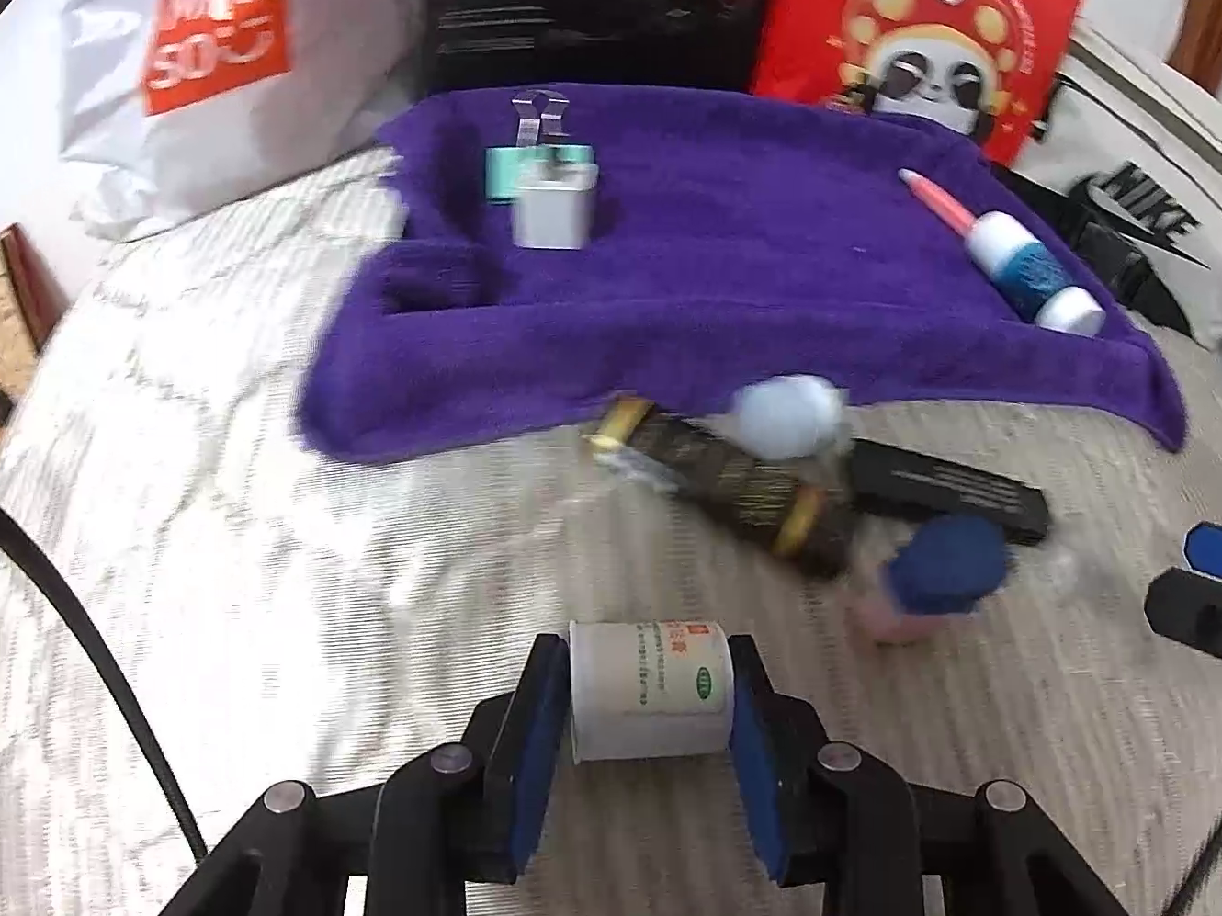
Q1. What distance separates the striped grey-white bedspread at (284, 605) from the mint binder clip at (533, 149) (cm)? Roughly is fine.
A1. ~21 cm.

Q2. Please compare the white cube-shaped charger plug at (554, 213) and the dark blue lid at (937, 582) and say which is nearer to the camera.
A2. The dark blue lid.

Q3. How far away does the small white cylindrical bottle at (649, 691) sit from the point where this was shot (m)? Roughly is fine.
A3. ~0.10 m.

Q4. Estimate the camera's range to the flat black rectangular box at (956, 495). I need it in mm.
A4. ~154 mm.

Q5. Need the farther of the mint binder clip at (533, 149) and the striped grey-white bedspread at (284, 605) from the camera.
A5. The mint binder clip.

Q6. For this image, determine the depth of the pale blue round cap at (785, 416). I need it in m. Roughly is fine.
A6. ~0.15 m.

